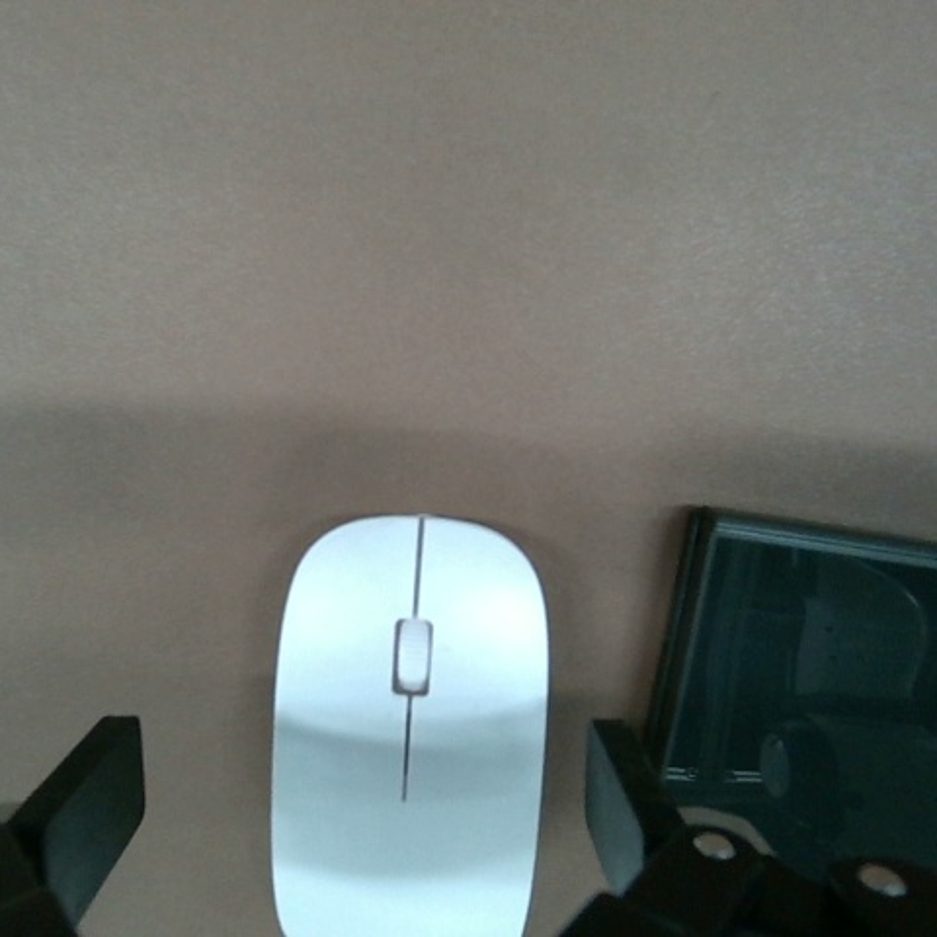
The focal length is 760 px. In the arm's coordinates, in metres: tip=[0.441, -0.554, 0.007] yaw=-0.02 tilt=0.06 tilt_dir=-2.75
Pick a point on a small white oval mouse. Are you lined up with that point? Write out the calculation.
Small white oval mouse: pixel (410, 725)
Where the gripper would land: (364, 763)
Error right in the image ~ 0.011 m
Error up in the image ~ 0.014 m
Image right, in the arm's axes = (cos(yaw), sin(yaw)) = (cos(-0.02), sin(-0.02)) = (1.000, -0.020)
Image up, in the arm's axes = (-sin(yaw), cos(yaw)) = (0.020, 1.000)
Move = error right * image right + error up * image up = 0.011 * (1.000, -0.020) + 0.014 * (0.020, 1.000) = (0.011, 0.014) m
New position = tip + move = (0.441, -0.554) + (0.011, 0.014) = (0.452, -0.540) m
Length of the move = sqrt(0.011**2 + 0.014**2) = 0.018 m
Lined up (within 0.02 m)? 0.018 < 0.02, so yes
